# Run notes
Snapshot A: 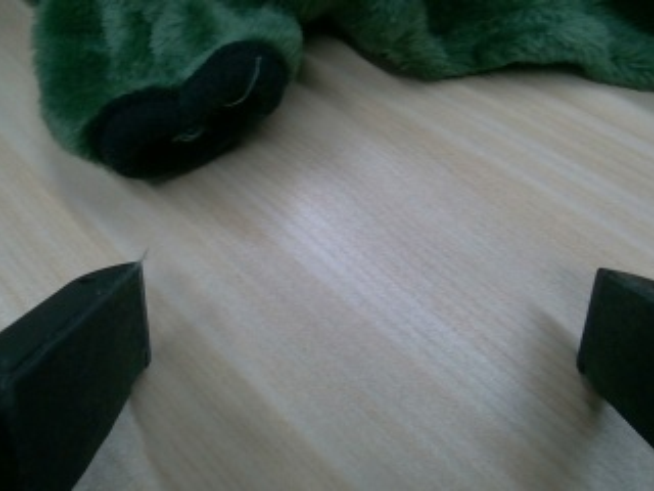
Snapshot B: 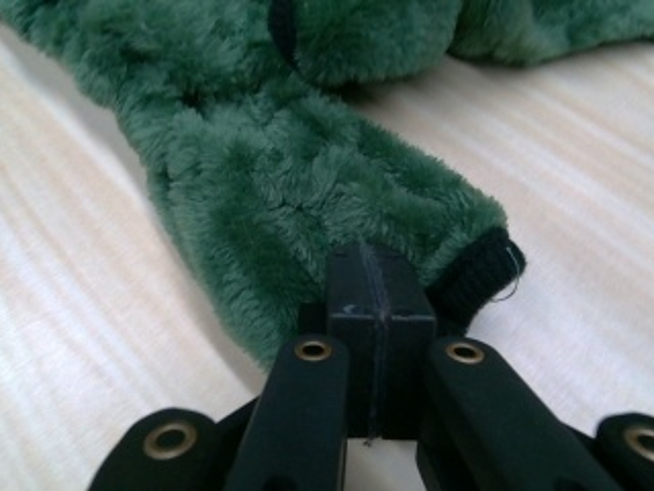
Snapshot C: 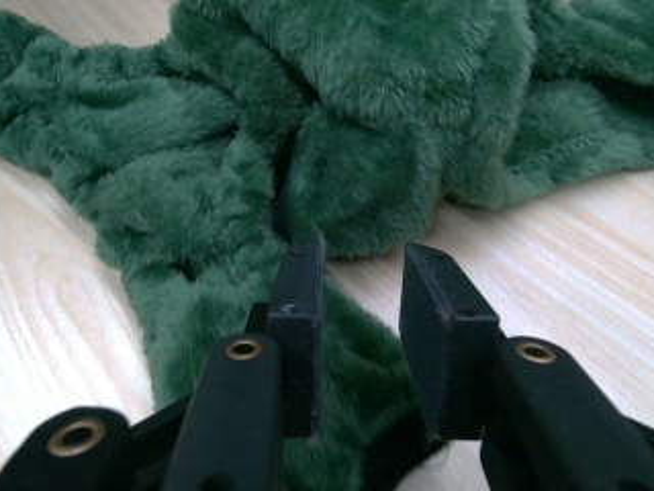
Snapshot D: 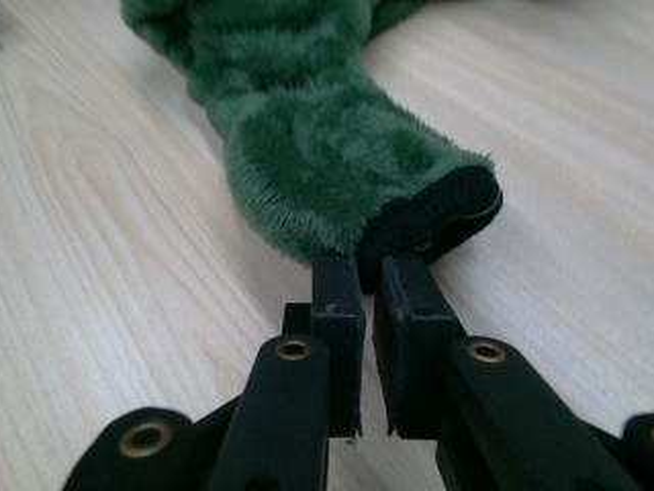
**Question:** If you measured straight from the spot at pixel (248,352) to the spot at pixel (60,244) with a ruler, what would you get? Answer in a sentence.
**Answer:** The vector from the spot at pixel (248,352) to the spot at pixel (60,244) has a length of 83 millimetres.

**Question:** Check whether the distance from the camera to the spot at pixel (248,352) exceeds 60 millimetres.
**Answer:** yes

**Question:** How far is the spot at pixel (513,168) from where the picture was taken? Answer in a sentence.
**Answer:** In this image, the depth of the spot at pixel (513,168) is roughly 144 millimetres.

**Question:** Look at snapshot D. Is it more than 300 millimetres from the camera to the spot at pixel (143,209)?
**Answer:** no

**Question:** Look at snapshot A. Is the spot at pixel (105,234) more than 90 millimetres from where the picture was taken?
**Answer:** yes

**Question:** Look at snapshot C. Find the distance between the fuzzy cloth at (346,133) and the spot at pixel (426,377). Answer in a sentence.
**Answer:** The distance of the fuzzy cloth at (346,133) from the spot at pixel (426,377) is about 85 millimetres.

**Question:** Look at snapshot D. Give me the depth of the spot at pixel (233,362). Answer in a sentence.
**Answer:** Seen from the camera, the spot at pixel (233,362) lies at a depth of 129 millimetres.

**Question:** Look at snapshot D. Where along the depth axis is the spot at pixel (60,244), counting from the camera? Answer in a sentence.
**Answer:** Along the camera's viewing axis, the spot at pixel (60,244) is 156 millimetres out.

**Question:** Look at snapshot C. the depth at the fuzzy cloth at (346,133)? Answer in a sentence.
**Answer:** Along the camera's viewing axis, the fuzzy cloth at (346,133) is 140 millimetres out.

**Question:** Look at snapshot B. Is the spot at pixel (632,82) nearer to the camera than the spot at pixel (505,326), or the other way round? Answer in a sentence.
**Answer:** Comparing how far the spot at pixel (505,326) and the spot at pixel (632,82) are from the camera, the nearer is the spot at pixel (505,326).

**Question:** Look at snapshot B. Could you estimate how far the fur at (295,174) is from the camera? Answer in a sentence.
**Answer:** The range from the camera to the fur at (295,174) is 98 millimetres.

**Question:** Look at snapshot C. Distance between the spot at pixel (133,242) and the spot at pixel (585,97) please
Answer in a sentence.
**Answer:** The spot at pixel (133,242) and the spot at pixel (585,97) are 172 millimetres apart.

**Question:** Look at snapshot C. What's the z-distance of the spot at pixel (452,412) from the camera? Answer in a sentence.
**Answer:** Measured from the camera, the spot at pixel (452,412) is 74 millimetres away.

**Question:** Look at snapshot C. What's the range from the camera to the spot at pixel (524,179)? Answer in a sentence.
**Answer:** The camera is separated from the spot at pixel (524,179) by 163 millimetres.

